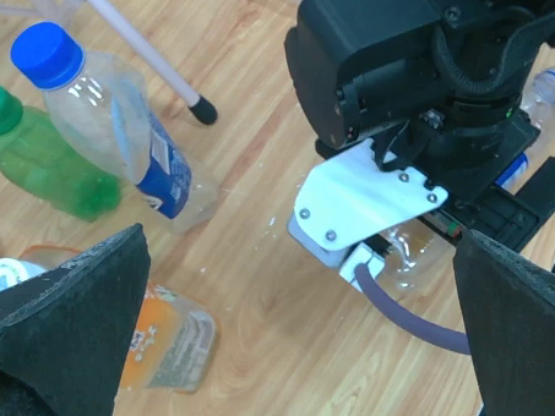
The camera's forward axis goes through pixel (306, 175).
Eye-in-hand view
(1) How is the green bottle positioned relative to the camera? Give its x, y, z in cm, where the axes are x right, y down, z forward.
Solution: [-18.9, -0.4, 38.3]
